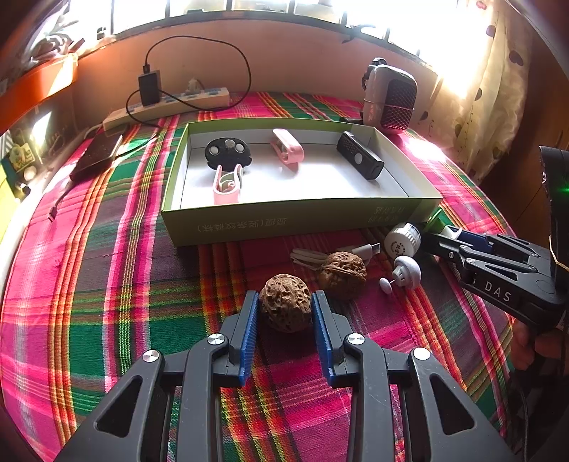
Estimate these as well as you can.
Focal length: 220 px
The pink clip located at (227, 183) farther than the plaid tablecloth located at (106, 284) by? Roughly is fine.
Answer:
2 in
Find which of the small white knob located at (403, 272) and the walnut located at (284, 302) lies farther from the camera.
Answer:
the small white knob
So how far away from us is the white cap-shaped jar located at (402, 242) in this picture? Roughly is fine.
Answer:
6 in
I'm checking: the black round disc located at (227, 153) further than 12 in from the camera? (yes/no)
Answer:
no
